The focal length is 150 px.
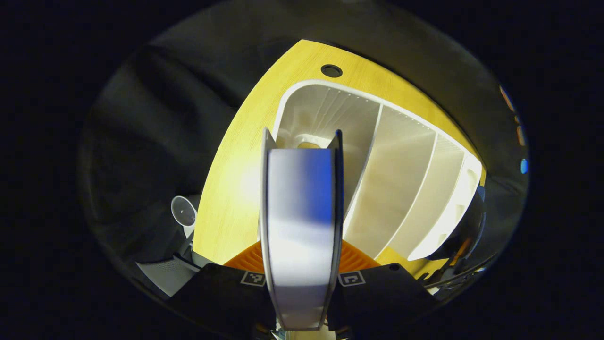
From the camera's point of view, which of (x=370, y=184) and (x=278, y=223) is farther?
(x=370, y=184)

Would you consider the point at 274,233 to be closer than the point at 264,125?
Yes

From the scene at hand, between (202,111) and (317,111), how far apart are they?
50.3 cm

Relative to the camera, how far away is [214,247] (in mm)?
282

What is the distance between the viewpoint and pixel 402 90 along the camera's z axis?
312mm

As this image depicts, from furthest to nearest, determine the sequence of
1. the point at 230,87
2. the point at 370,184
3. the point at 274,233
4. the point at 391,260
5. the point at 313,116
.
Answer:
the point at 230,87, the point at 391,260, the point at 370,184, the point at 313,116, the point at 274,233

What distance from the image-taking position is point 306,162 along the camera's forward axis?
2.75 inches

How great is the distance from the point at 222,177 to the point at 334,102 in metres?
0.262

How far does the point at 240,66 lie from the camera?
0.347 m

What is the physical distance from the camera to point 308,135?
0.286m

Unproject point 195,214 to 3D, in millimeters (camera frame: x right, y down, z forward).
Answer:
(-635, 275, 703)

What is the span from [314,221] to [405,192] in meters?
0.161

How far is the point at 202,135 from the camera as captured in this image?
0.512m

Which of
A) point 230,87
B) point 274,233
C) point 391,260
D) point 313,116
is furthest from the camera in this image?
point 230,87

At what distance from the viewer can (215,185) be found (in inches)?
11.07

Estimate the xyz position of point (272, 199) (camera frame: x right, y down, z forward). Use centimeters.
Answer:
(-1.3, 1.4, 6.7)

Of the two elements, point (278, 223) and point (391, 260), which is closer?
point (278, 223)

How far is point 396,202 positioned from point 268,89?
35.8 centimetres

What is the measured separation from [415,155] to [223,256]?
0.451m

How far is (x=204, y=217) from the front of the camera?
0.278 m

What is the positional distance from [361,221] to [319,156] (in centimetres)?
24.8

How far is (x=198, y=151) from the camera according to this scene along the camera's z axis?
556 millimetres

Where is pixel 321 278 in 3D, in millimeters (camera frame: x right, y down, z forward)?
(10, 64, 62)
